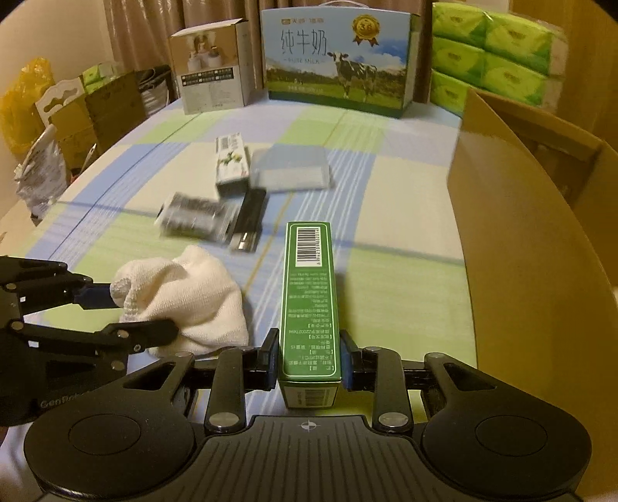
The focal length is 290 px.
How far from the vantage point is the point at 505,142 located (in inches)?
6.00

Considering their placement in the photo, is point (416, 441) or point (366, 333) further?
point (366, 333)

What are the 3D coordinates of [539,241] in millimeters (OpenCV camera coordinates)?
(120, -14, 114)

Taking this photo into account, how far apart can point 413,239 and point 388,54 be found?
0.334 metres

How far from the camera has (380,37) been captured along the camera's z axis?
344mm

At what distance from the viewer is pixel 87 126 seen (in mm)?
774

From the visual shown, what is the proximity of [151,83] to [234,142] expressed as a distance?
4.034ft

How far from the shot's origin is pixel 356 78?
42.0 centimetres

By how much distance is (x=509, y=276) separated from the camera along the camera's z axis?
0.488 feet

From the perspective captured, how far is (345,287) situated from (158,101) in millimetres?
1502

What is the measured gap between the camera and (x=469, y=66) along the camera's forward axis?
38.0 cm

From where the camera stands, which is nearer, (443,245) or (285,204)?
(443,245)

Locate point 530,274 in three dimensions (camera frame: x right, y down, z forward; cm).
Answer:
(12.0, 0.4, 12.2)

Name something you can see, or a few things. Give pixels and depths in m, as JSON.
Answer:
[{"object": "open cardboard box", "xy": [513, 232], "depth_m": 0.146}, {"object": "long green box", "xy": [309, 293], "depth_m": 0.143}, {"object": "milk carton case", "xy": [336, 58], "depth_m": 0.404}, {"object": "beige product box", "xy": [210, 66], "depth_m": 0.425}, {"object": "table", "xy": [386, 200], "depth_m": 0.298}]

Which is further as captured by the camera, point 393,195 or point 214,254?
point 393,195

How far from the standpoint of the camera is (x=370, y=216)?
0.928ft

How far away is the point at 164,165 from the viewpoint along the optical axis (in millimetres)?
374

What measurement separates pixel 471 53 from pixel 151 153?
599mm
